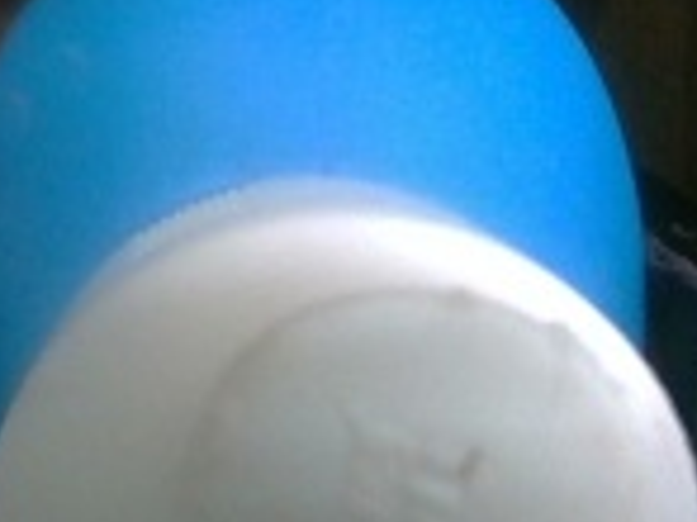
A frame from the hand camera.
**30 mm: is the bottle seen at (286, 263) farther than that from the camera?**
Yes.

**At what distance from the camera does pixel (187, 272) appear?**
About 61 mm.

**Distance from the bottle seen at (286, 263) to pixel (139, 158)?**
About 15 mm.

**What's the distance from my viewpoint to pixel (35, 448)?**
About 60 mm.

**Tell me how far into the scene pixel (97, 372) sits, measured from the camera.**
About 60 mm.

